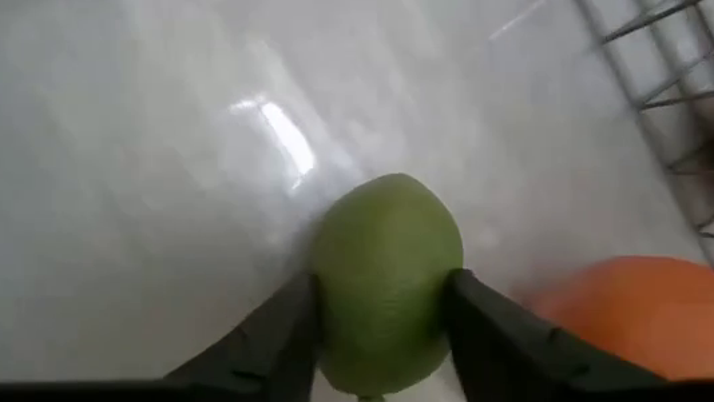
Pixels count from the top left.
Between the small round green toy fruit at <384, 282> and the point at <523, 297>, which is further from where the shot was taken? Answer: The point at <523, 297>
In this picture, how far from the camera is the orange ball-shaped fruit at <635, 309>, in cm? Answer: 10.9cm
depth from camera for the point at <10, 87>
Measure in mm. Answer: 125mm
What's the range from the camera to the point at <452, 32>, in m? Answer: 0.161m
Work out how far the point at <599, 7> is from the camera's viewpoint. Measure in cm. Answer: 17.7cm
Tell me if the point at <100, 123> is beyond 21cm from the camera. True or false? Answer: False
